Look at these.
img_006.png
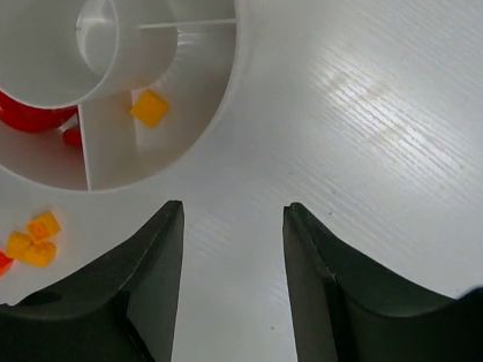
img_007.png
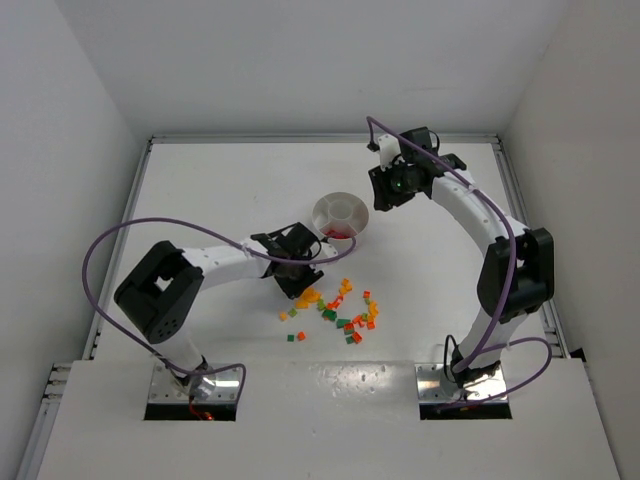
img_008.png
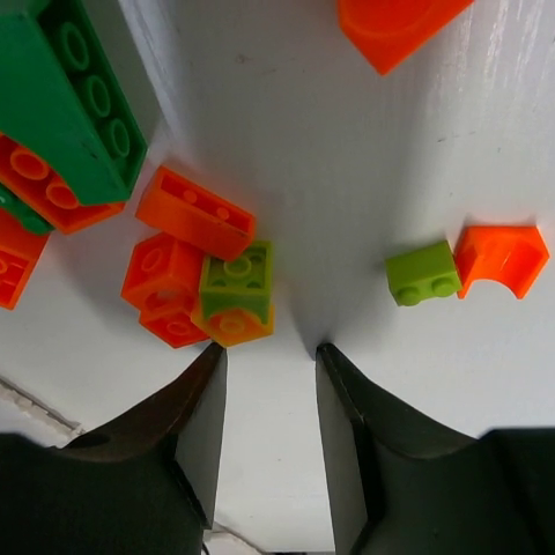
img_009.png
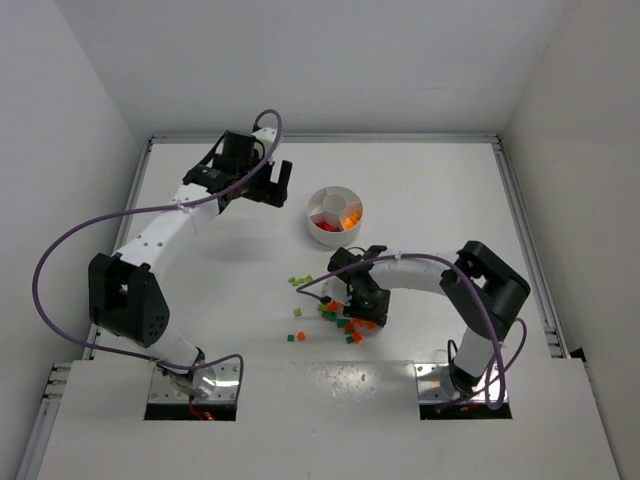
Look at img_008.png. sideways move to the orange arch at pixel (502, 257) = right: 5.5 centimetres
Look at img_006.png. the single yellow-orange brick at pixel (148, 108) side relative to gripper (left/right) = left
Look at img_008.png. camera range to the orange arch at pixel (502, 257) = 10.6 centimetres
